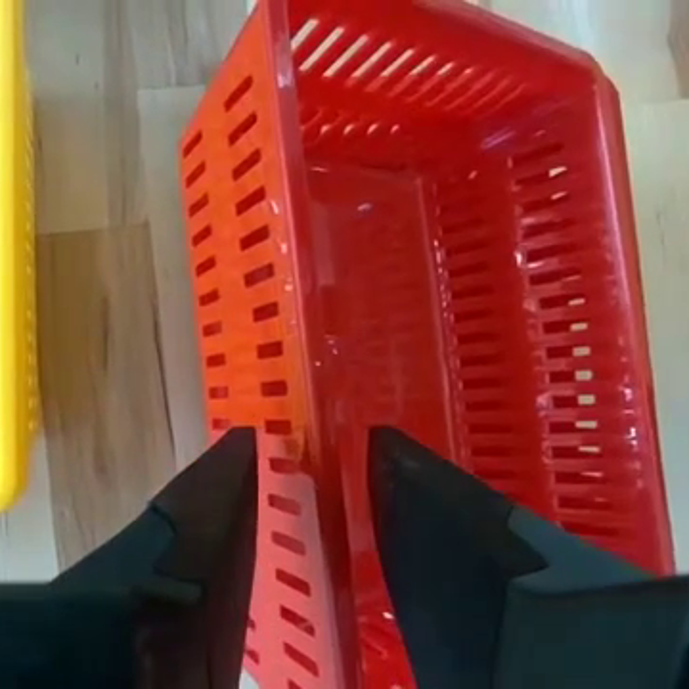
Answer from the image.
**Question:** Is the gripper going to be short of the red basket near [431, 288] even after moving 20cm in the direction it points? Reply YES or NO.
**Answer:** NO.

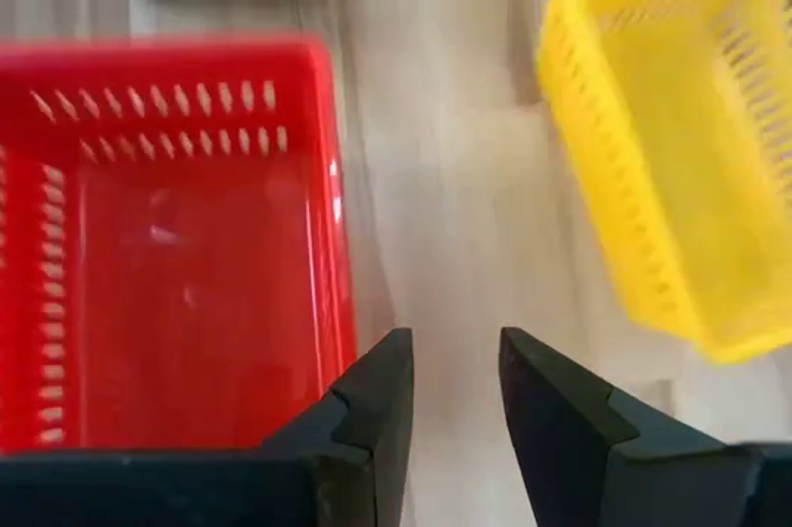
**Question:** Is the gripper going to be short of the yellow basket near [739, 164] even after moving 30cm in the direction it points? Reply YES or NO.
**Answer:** NO.

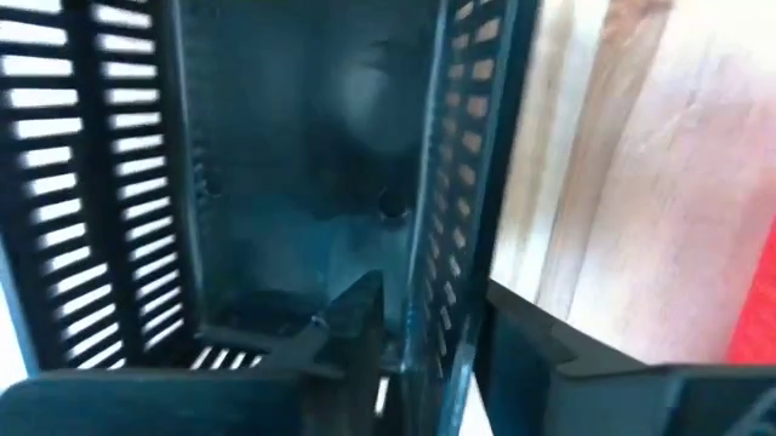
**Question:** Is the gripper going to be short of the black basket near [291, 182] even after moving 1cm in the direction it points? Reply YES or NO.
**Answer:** YES.

